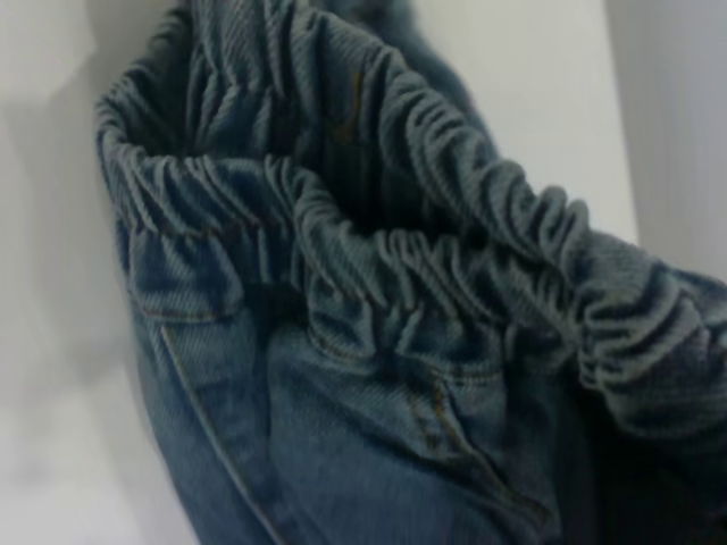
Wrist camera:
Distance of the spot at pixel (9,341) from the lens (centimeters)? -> 16.1
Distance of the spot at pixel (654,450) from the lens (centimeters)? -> 10.7
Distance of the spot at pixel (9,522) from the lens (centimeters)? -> 16.7
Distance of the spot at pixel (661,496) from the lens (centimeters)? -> 9.4
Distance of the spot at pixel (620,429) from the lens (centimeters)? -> 11.0
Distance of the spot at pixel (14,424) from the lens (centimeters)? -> 16.5
